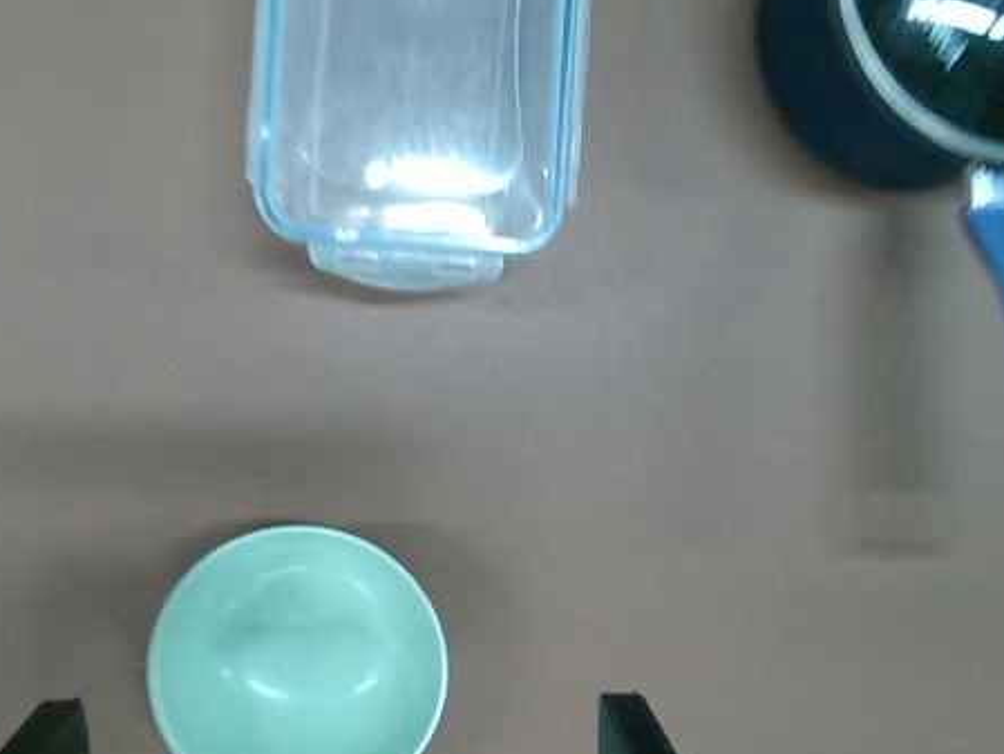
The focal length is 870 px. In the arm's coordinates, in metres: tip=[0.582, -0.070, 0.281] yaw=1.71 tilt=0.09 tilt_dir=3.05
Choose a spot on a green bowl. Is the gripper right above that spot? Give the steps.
Green bowl: at (300, 672)
Where the gripper would land: (364, 497)
Offset right in the picture ≈ -0.033 m
Offset up in the picture ≈ -0.087 m
Picture right, in the arm's axes = (cos(yaw), sin(yaw)) = (cos(1.71), sin(1.71)) = (-0.139, 0.990)
Picture up, in the arm's axes = (-sin(yaw), cos(yaw)) = (-0.990, -0.139)
Move = offset right × picture right + offset up × picture up = -0.033 × (-0.139, 0.990) + (-0.087) × (-0.990, -0.139) = (0.091, -0.021) m
Target = tip + move = (0.582, -0.070) + (0.091, -0.021) = (0.673, -0.091) m
Distance to move = √(0.091² + (-0.021)²) = 0.093 m
Lined up (within 0.02 m)? 0.093 ≥ 0.02, so no
